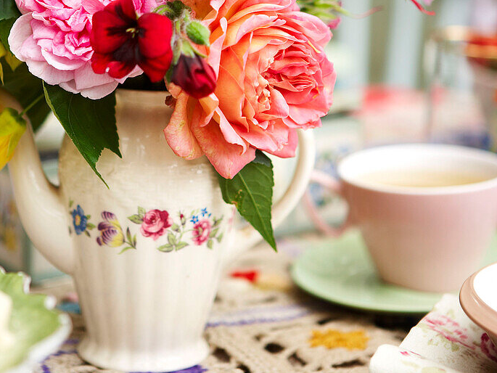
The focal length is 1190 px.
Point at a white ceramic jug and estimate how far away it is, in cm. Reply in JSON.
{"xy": [138, 236], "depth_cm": 65.0}
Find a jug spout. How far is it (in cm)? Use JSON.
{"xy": [41, 205], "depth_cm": 67.9}
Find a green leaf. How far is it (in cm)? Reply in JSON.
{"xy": [252, 194], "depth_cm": 64.8}
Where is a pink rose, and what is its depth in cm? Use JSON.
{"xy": [256, 78], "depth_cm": 60.1}
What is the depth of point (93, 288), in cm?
67.0
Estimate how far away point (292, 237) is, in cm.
90.3
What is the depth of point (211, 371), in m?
0.676
